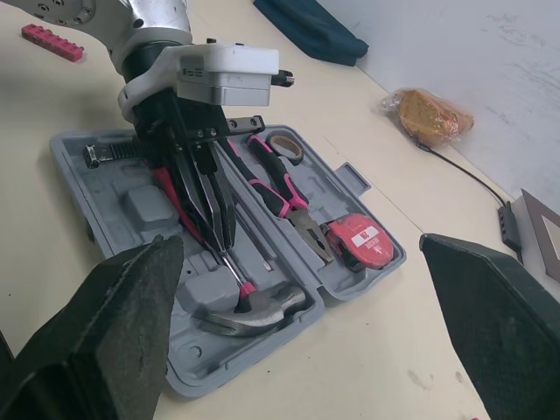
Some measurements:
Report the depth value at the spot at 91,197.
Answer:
21.6 centimetres
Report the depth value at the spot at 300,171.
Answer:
34.9 centimetres
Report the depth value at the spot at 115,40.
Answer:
22.3 centimetres
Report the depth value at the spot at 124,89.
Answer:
21.2 centimetres
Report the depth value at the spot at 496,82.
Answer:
63.5 centimetres
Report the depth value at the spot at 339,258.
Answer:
29.0 centimetres
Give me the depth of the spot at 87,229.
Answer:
20.8 centimetres
